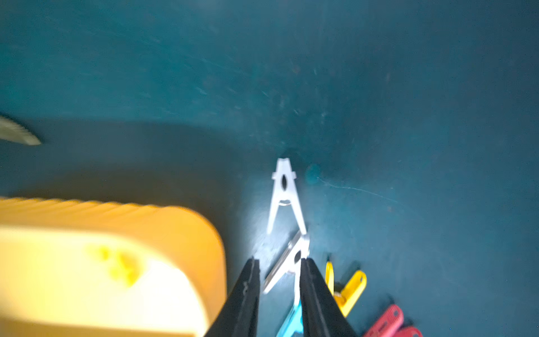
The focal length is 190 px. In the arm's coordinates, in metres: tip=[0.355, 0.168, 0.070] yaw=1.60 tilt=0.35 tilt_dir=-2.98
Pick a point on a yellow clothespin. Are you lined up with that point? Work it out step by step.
Yellow clothespin: at (345, 298)
Where the gripper would land: (279, 225)
Gap right in the image ~ 0.054 m
Gap up in the image ~ -0.056 m
Image right, in the arm's axes = (cos(yaw), sin(yaw)) = (cos(1.60), sin(1.60)) = (-0.029, 1.000)
Image up, in the arm's axes = (-sin(yaw), cos(yaw)) = (-1.000, -0.029)
Move = gap right * image right + gap up * image up = 0.054 * (-0.029, 1.000) + (-0.056) * (-1.000, -0.029) = (0.054, 0.056) m
Target = tip + move = (0.355, 0.168) + (0.054, 0.056) = (0.409, 0.224) m
Distance to move = sqrt(0.054**2 + 0.056**2) = 0.078 m
Lined up (within 0.02 m)? 0.078 >= 0.02, so no
